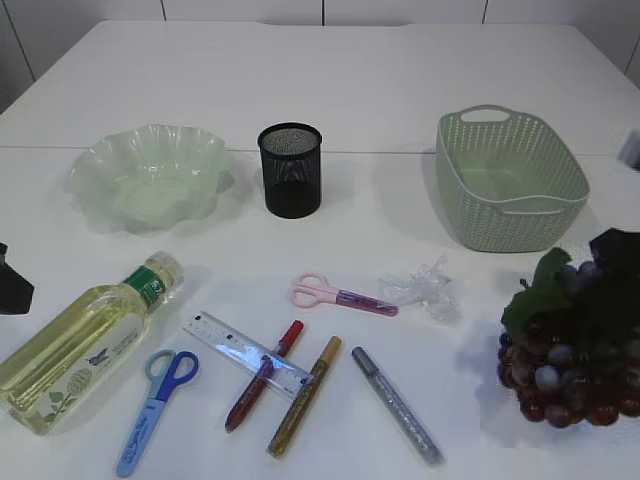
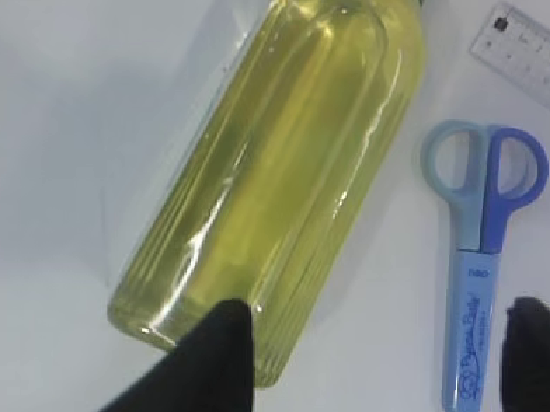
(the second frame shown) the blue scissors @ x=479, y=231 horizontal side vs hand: right
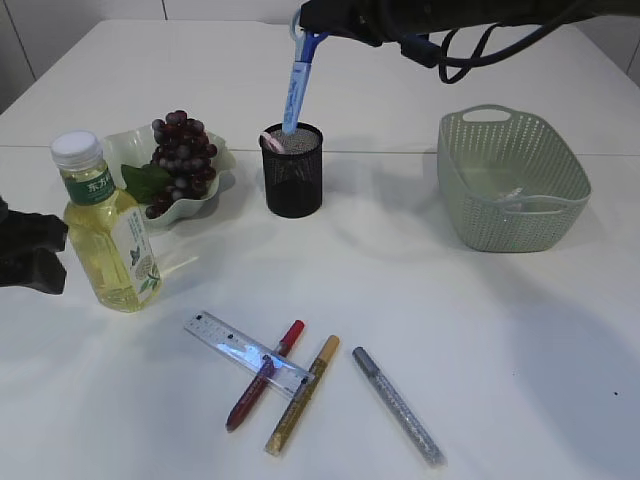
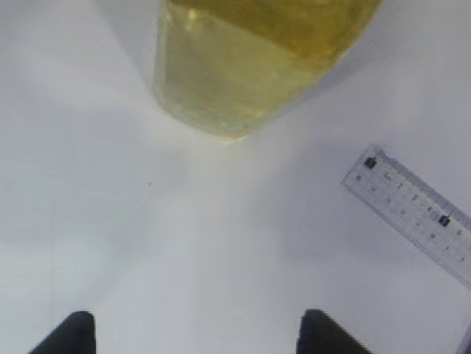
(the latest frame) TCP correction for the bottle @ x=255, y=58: right 1.8 cm, then up 6.6 cm
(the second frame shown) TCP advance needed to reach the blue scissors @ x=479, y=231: 15.6 cm
